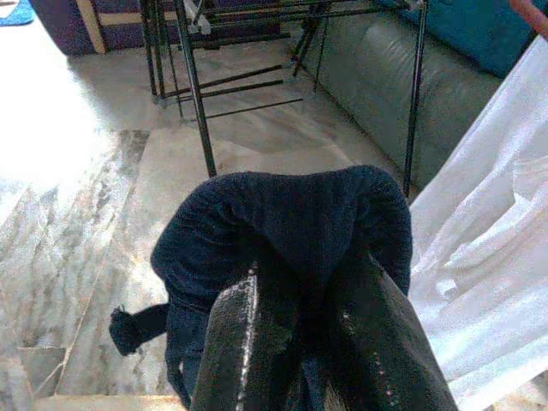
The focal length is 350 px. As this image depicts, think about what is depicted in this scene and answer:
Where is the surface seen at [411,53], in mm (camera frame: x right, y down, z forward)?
(333, -375, 857)

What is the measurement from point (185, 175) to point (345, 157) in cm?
50.1

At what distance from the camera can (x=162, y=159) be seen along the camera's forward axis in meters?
1.052

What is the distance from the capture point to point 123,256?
2.730ft

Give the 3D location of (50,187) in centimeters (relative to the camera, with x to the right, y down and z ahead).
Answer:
(-62.9, -5.0, 95.8)

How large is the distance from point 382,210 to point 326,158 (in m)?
1.045

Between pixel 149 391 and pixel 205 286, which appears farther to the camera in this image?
pixel 149 391

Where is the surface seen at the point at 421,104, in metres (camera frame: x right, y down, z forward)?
(0.352, -0.246, 0.843)

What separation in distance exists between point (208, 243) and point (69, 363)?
76.6 cm

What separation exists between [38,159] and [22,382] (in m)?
0.639

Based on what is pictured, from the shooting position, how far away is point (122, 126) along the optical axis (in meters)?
1.140

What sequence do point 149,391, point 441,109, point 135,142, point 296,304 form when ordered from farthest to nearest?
1. point 135,142
2. point 441,109
3. point 149,391
4. point 296,304

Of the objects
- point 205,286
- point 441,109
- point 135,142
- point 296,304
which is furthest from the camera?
point 135,142

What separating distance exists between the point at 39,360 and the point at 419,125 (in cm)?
98.5

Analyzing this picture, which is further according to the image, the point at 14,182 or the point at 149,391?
the point at 14,182

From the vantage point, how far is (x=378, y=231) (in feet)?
0.272

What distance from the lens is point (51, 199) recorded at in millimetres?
932

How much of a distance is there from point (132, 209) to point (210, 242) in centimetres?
92.0

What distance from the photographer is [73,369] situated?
667mm

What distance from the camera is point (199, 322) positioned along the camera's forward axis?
0.103 m

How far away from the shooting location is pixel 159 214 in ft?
3.022

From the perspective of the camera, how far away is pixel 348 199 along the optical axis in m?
0.070

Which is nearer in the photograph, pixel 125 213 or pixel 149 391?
pixel 149 391
